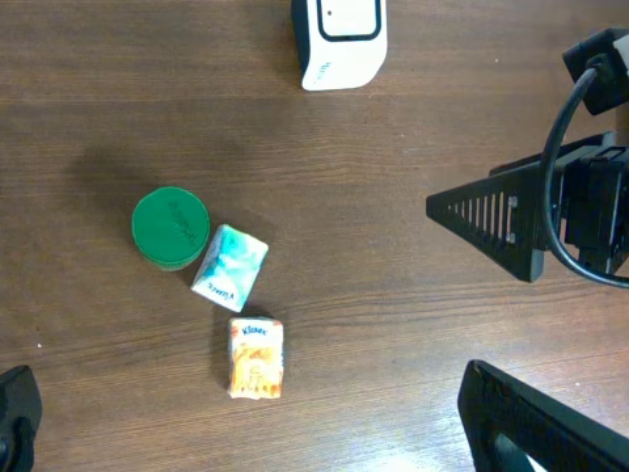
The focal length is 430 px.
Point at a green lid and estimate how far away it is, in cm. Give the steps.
Location: (171, 222)
Edge pixels: (142, 199), (198, 254)
Size in the image = √((198 − 142)² + (254 − 199)²) = 78 px
Physical size ≈ 6.7 cm
Depth = focal length × physical size / size in the image = 430 × 6.7 / 78 = 36.9 cm
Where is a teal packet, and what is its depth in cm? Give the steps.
Location: (235, 255)
Edge pixels: (214, 302), (246, 233)
Size in the image = √((246 − 214)² + (302 − 233)²) = 76 px
Physical size ≈ 7.5 cm
Depth = focal length × physical size / size in the image = 430 × 7.5 / 76 = 42.4 cm
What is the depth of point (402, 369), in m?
0.472
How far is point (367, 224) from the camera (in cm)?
49.1
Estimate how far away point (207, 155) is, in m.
0.465
